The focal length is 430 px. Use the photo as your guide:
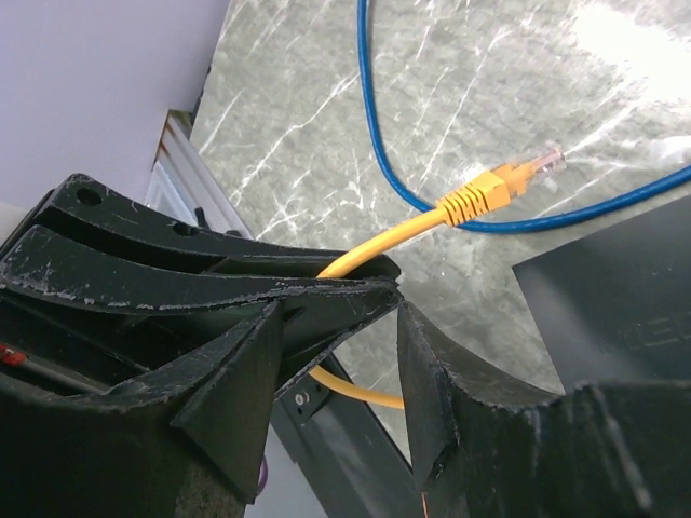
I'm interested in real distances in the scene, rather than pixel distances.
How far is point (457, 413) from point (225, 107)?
1.460ft

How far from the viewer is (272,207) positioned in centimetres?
40.3

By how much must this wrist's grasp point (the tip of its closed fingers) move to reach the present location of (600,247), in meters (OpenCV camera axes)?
(0.119, -0.023, 0.045)

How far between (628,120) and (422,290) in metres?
0.154

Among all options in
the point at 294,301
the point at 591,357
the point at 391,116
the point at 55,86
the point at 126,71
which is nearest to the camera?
the point at 294,301

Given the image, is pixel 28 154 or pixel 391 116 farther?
pixel 28 154

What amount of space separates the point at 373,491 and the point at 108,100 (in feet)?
1.582

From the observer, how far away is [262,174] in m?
0.407

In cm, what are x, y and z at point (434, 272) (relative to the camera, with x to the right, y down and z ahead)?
(5.5, 1.1, 28.7)

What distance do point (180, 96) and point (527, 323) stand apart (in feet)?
1.550

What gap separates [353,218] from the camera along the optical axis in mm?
332

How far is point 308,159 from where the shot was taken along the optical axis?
0.362m

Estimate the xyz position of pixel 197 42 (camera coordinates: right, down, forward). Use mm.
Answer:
(-177, -243, 477)

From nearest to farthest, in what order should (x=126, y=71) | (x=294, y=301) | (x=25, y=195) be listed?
(x=294, y=301)
(x=126, y=71)
(x=25, y=195)

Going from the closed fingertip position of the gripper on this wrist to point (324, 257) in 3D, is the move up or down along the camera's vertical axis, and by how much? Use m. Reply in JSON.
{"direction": "up", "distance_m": 0.018}

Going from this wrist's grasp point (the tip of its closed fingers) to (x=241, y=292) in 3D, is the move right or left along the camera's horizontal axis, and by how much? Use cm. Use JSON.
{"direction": "left", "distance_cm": 3.2}

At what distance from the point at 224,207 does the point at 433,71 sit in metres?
0.277

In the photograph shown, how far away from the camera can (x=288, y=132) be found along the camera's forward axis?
37.5 centimetres

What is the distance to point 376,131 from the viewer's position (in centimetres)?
30.4

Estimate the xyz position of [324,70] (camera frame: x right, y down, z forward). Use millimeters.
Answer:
(-23, -149, 338)

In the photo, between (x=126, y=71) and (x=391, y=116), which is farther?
(x=126, y=71)

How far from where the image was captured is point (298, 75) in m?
0.360

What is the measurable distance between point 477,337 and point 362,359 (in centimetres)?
10.7

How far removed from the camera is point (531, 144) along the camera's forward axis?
9.24 inches

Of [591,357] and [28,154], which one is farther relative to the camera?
[28,154]

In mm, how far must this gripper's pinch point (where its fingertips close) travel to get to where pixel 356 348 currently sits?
203

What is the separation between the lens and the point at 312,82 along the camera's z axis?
349 millimetres
